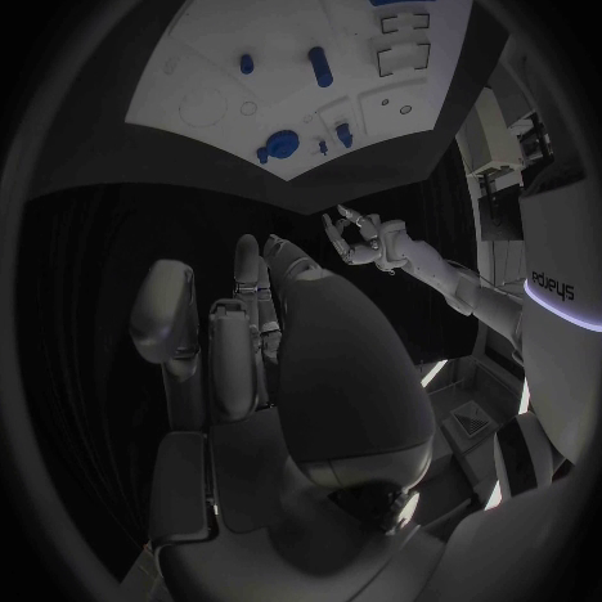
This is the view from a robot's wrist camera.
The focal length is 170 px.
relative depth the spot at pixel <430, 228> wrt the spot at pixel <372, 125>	85.4 cm
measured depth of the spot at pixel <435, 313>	125.1 cm
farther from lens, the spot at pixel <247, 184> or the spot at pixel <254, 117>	The spot at pixel <247, 184>
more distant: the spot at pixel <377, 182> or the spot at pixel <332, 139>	The spot at pixel <377, 182>
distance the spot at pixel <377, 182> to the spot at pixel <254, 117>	52.2 cm
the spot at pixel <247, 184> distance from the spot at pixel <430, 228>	137.3 cm
